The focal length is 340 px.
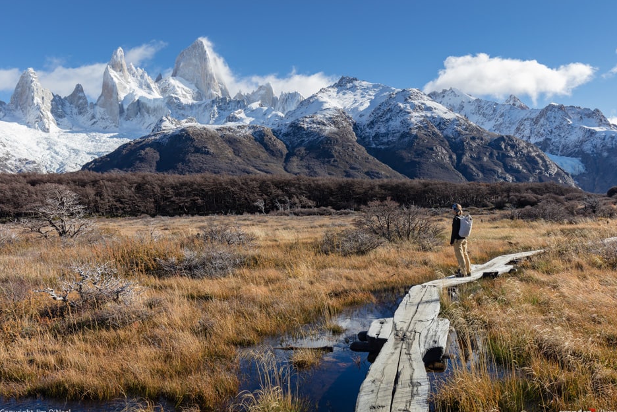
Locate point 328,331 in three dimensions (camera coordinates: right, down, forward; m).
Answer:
(0.34, 2.11, 5.68)

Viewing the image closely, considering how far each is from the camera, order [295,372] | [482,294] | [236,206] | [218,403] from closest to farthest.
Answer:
[218,403], [295,372], [482,294], [236,206]

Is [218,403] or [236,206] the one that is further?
[236,206]

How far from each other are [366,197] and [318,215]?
30.4 metres

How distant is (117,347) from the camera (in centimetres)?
487

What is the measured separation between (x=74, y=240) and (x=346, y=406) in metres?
11.4

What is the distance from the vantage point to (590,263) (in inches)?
345

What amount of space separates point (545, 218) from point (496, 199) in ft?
139

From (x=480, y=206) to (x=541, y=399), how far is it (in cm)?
6627

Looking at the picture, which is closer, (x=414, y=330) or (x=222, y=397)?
(x=222, y=397)

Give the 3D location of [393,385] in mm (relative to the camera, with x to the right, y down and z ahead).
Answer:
(946, 1982, 3736)

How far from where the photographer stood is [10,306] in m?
6.10

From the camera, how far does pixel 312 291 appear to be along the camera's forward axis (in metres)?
7.28

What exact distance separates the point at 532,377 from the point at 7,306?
8302 mm

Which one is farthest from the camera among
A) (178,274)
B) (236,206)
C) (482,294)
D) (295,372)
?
(236,206)

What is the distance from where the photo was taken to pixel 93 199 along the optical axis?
212ft

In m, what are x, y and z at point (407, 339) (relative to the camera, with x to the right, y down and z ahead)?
(1.42, 1.91, 4.84)

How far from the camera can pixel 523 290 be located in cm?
668

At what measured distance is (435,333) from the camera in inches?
195

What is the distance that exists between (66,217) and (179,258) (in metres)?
6.92

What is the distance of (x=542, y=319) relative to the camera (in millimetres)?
5172

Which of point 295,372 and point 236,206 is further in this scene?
point 236,206

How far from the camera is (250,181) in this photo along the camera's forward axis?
7946 cm
